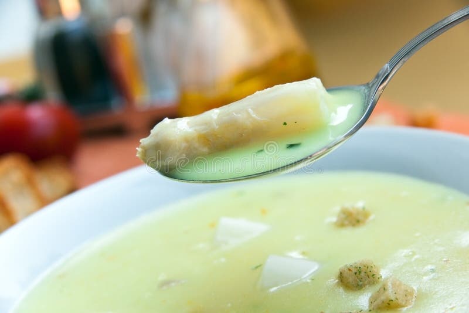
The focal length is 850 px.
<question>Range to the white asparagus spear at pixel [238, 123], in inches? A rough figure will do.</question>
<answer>9</answer>
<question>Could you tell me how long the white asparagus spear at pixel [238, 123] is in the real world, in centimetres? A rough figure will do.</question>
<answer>5</answer>
